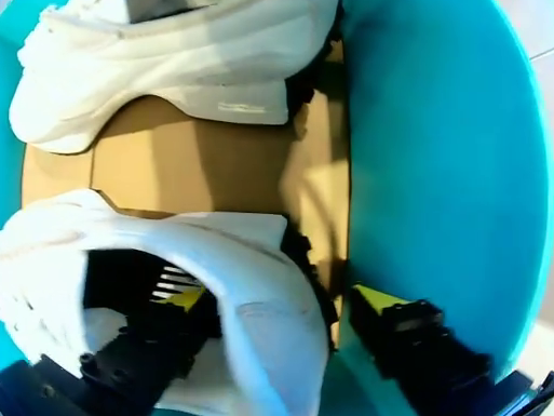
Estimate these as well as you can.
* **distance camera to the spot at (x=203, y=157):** 15.2 cm.
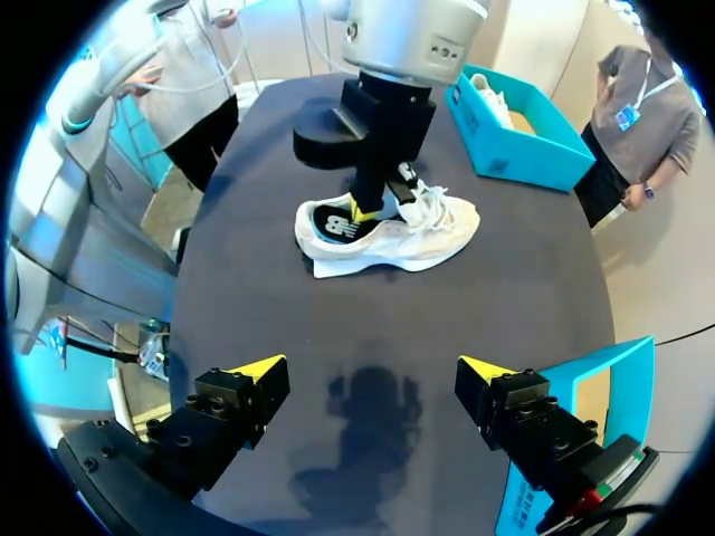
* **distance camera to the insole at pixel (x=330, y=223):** 30.0 cm.
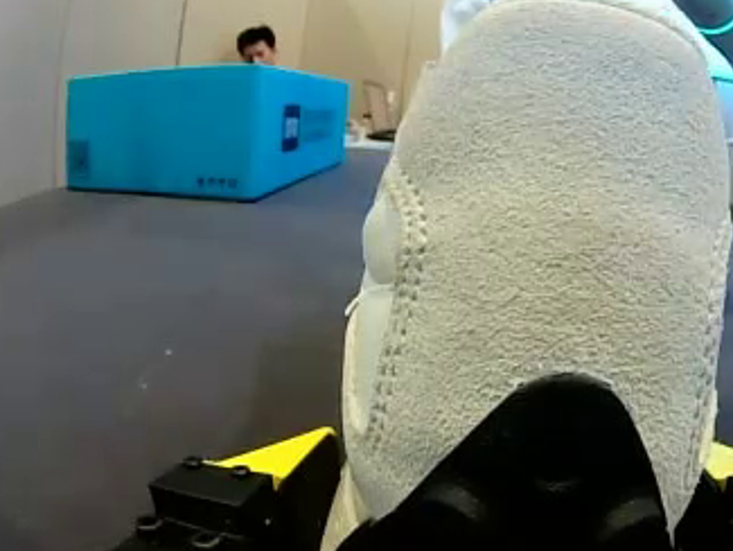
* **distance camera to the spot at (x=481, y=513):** 6.3 cm.
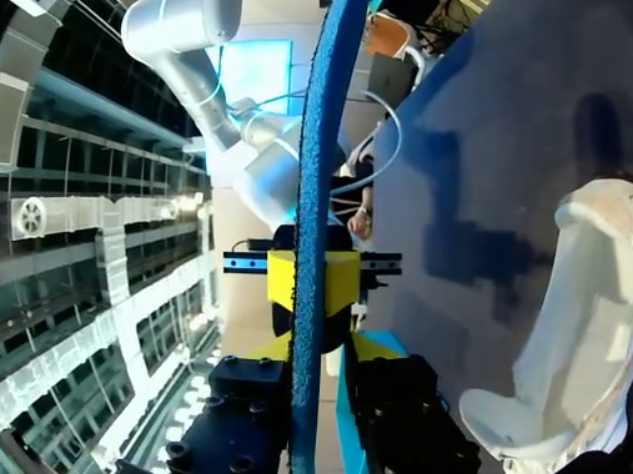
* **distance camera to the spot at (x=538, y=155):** 20.4 cm.
